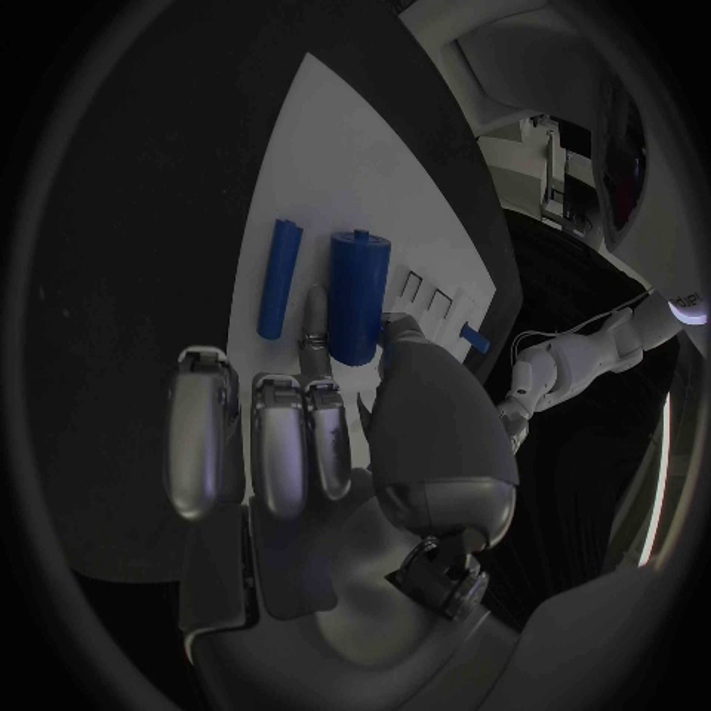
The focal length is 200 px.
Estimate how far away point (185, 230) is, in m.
0.070
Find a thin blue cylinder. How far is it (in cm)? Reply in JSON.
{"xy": [279, 276], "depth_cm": 9.3}
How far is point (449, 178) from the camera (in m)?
0.142
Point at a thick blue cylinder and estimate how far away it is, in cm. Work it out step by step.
Pixel: (357, 294)
Edges: (328, 296), (383, 300)
Apparent span = sqrt((383 - 328)^2 + (300 - 296)^2) = 55 px
Real span: about 3.2 cm
Depth = focal length * real span / apparent span = 200 * 3.2 / 55 = 11.6 cm
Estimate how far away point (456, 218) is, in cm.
16.9
